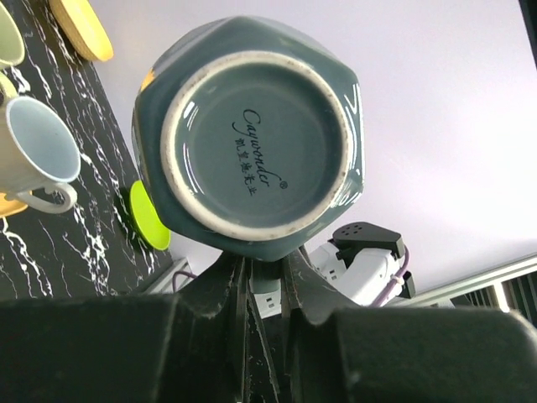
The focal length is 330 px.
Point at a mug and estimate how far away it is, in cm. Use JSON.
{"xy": [247, 117], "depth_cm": 8.5}
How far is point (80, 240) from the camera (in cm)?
45.7
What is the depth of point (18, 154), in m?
0.274
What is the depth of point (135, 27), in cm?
75.0
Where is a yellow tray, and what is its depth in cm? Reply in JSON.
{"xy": [75, 16], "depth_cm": 65.9}
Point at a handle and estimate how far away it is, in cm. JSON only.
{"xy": [65, 189], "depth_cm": 32.4}
